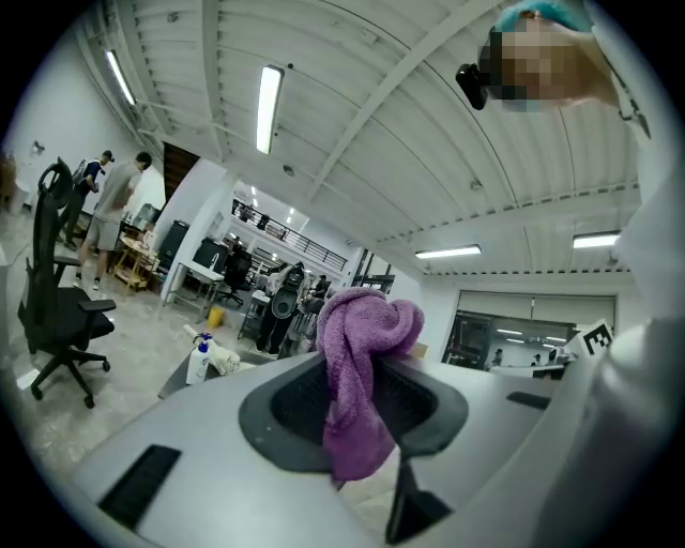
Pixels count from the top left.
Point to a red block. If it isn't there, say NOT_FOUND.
NOT_FOUND
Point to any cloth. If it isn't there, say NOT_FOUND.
(x=362, y=376)
